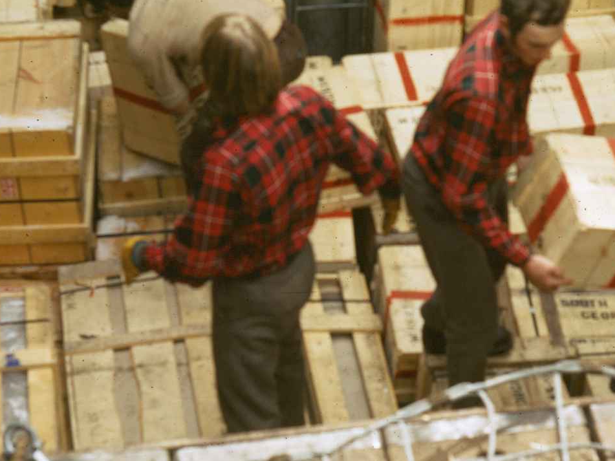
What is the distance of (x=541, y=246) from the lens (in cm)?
529

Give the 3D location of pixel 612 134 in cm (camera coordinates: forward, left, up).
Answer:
(757, -172, 54)

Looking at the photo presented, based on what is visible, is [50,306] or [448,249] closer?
[448,249]

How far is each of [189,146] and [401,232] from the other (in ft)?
5.75

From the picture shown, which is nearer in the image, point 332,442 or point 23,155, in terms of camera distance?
point 332,442

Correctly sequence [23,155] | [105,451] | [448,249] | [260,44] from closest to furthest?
[105,451], [260,44], [448,249], [23,155]

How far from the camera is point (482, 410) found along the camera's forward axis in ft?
11.5

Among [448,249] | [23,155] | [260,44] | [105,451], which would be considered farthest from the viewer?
[23,155]

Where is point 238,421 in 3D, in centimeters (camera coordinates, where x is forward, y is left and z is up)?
(529, 27, -75)

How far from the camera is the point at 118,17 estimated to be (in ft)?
27.6

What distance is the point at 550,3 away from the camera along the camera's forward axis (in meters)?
4.66

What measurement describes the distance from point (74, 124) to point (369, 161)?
217cm

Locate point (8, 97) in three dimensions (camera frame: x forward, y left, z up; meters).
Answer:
(6.73, 1.48, 0.66)

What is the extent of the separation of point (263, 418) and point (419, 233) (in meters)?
0.97

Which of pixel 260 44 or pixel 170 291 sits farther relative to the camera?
pixel 170 291

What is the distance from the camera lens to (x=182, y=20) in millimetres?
6328

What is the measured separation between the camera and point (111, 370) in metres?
6.53

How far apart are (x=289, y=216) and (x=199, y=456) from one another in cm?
158

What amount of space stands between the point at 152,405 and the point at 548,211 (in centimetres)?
223

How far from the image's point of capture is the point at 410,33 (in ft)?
27.1

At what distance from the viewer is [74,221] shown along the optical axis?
22.9 ft

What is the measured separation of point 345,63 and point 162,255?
10.9 ft

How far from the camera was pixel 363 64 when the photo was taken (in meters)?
7.86
